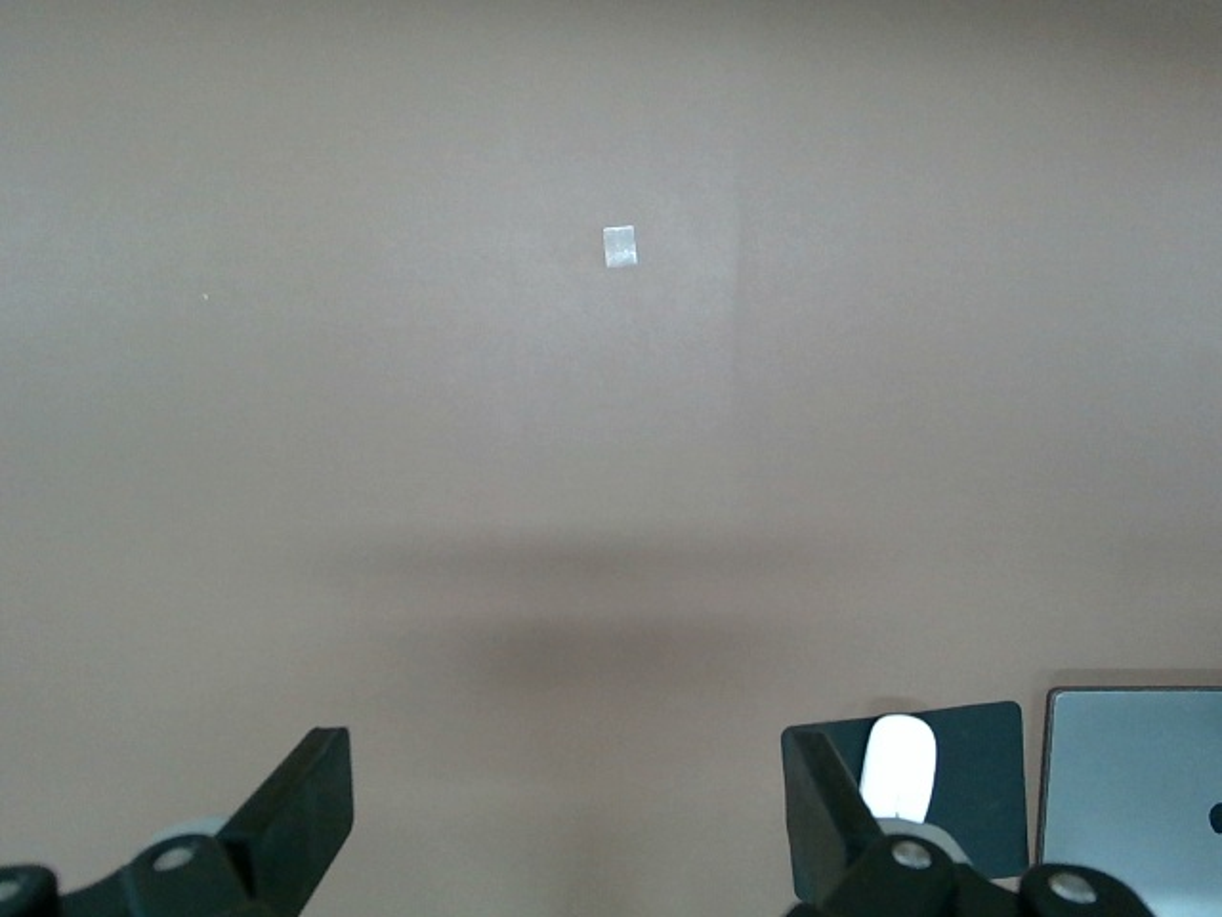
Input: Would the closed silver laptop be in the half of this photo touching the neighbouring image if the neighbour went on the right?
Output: yes
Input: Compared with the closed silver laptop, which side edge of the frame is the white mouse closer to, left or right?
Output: left
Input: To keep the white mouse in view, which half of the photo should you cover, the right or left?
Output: left
